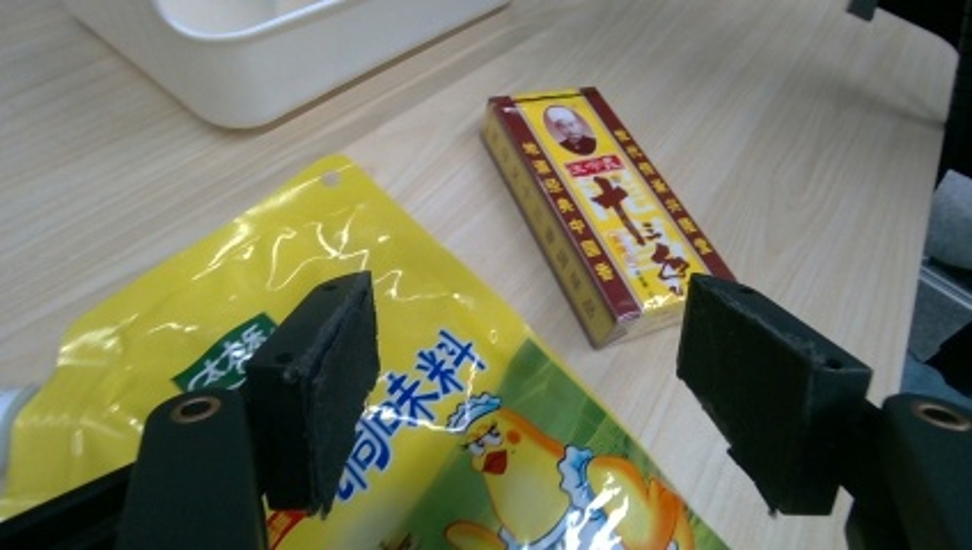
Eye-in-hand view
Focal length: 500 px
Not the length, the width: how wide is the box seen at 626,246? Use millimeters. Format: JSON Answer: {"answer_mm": 63}
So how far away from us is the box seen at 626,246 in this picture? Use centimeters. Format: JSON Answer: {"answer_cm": 19.1}
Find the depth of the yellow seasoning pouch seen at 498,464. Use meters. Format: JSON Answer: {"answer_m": 0.139}
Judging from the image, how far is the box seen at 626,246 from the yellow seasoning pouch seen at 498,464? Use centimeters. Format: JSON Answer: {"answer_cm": 9.7}
